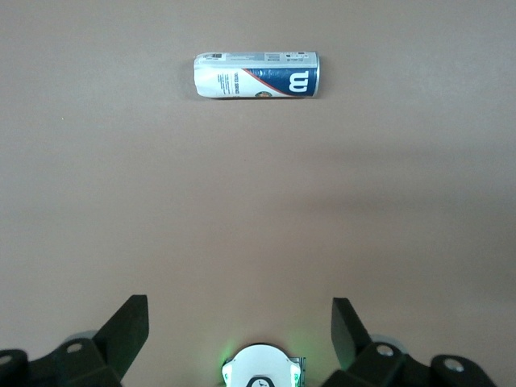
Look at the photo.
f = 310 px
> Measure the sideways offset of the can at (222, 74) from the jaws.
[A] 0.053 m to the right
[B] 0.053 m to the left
B
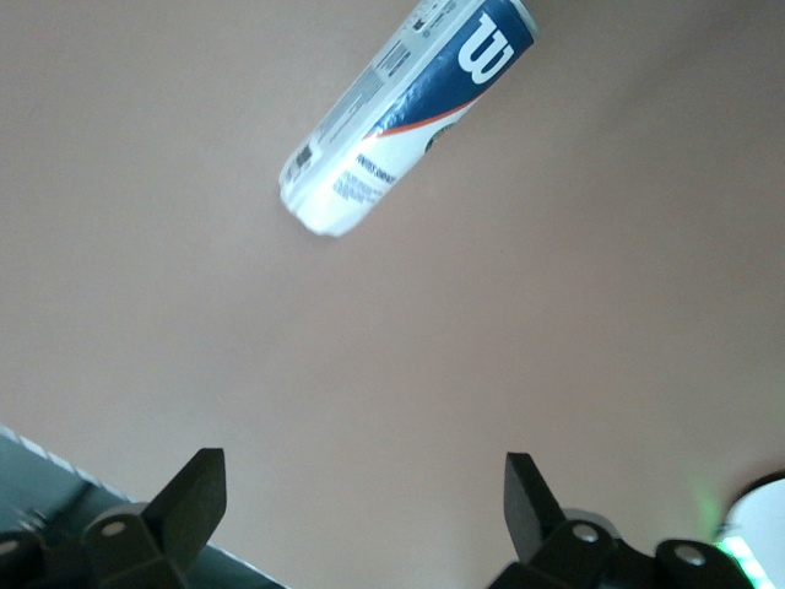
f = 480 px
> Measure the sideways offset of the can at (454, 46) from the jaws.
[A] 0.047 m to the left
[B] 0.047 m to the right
B
